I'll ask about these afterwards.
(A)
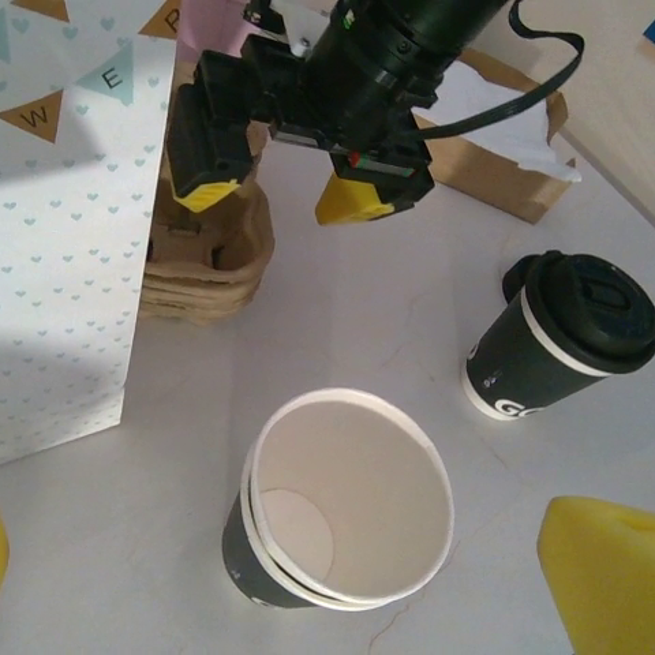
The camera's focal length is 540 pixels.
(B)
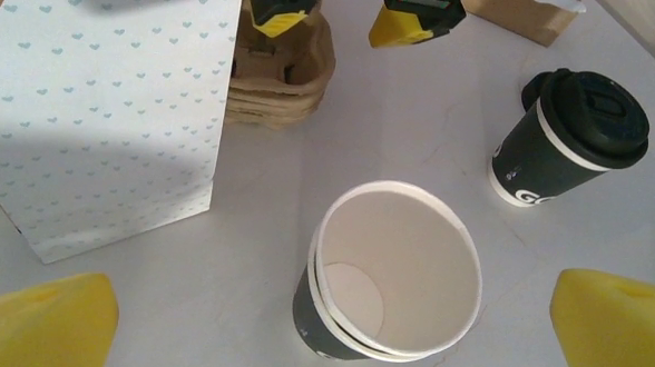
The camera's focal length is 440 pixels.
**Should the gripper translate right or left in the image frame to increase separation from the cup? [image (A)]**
left

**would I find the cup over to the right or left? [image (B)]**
right

